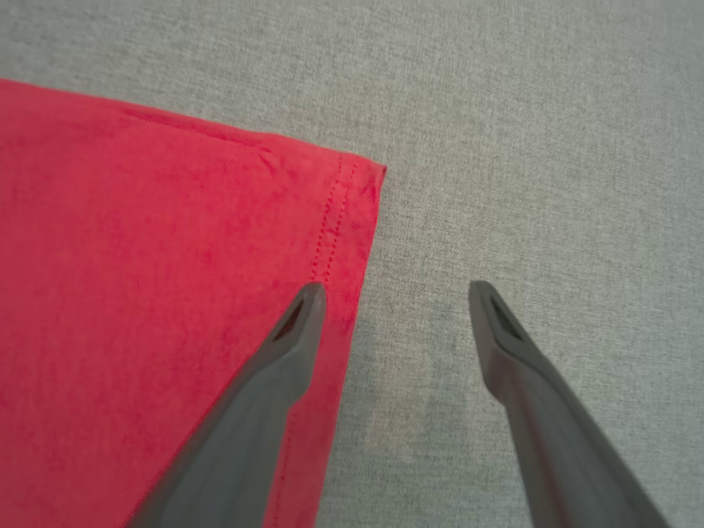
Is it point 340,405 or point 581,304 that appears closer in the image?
point 340,405

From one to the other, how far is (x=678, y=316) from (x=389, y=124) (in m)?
0.16

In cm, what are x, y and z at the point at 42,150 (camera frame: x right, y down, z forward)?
(-9.8, -3.6, 12.0)

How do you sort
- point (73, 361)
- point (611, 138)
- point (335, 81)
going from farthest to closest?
1. point (611, 138)
2. point (335, 81)
3. point (73, 361)

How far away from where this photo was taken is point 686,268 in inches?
6.33

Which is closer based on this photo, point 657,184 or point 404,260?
point 404,260

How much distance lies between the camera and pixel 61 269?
11.7cm

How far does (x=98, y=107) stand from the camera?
12.4 cm

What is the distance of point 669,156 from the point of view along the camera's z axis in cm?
17.0

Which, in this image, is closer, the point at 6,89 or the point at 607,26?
the point at 6,89

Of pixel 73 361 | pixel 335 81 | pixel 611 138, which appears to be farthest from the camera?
pixel 611 138

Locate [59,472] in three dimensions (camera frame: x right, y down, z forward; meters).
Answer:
(-0.087, 0.062, 0.111)

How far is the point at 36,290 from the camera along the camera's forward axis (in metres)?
0.12

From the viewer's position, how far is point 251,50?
0.14m

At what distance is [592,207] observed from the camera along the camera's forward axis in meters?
0.15

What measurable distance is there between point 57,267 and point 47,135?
43mm

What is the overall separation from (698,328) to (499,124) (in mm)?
138

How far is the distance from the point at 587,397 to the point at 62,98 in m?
0.22

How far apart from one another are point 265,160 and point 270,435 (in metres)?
0.09

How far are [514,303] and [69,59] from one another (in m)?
0.18

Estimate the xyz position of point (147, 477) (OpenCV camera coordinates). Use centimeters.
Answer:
(-6.3, 6.6, 11.5)

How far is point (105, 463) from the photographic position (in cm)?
11.3

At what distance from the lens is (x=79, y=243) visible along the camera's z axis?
11.9cm
